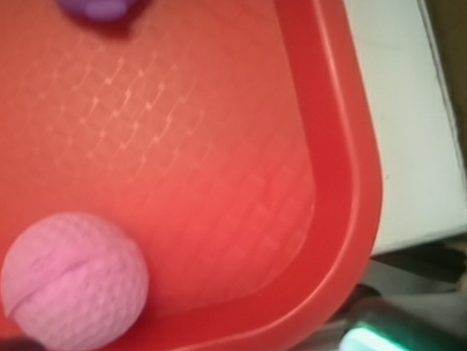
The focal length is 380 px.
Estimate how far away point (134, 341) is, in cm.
12.9
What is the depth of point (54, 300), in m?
0.096
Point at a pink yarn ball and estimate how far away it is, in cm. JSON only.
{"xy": [74, 275], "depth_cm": 9.8}
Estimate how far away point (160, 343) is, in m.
0.127
